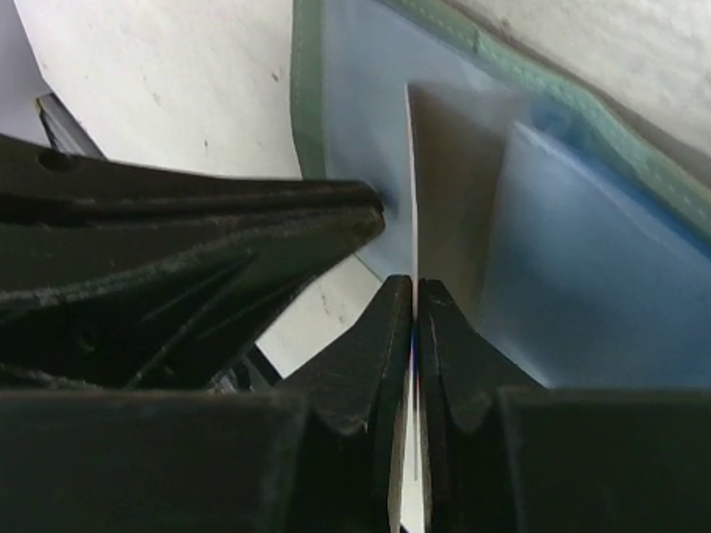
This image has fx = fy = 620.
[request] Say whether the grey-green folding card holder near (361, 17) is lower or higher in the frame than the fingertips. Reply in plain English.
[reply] The grey-green folding card holder near (361, 17) is higher in the frame.
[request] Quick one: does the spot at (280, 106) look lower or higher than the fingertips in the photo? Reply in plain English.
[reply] In the photo, the spot at (280, 106) appears higher than the fingertips.
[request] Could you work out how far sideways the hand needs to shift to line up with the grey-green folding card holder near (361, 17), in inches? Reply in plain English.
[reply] The horizontal offset in the image from the tool tip to the grey-green folding card holder near (361, 17) is 0.5 inches left.
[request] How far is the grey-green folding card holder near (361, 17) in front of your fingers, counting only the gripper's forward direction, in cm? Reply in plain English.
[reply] Moving straight along its axis, the tool tip reaches the level of the grey-green folding card holder near (361, 17) after 5.0 centimeters.
